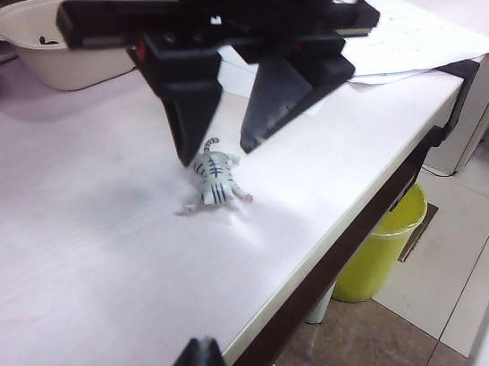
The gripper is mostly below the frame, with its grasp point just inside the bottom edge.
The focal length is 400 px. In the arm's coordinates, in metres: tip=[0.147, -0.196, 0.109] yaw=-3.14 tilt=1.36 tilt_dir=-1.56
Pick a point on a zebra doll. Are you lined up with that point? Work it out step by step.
Zebra doll: at (214, 178)
Where the gripper would land, going straight down: below the picture
Offset right in the picture ≈ -0.012 m
Offset up in the picture ≈ 0.151 m
Picture right, in the arm's axes = (cos(yaw), sin(yaw)) = (cos(-3.14), sin(-3.14)) = (-1.000, -0.002)
Picture up, in the arm's axes = (-sin(yaw), cos(yaw)) = (0.002, -1.000)
Move = offset right * picture right + offset up * picture up = -0.012 * (-1.000, -0.002) + 0.151 * (0.002, -1.000) = (0.012, -0.151) m
Target = tip + move = (0.147, -0.196) + (0.012, -0.151) = (0.159, -0.347) m
Distance to move = sqrt(0.012^2 + (-0.151)^2) = 0.151 m
Lined up (within 0.02 m)? 0.151 >= 0.02, so no
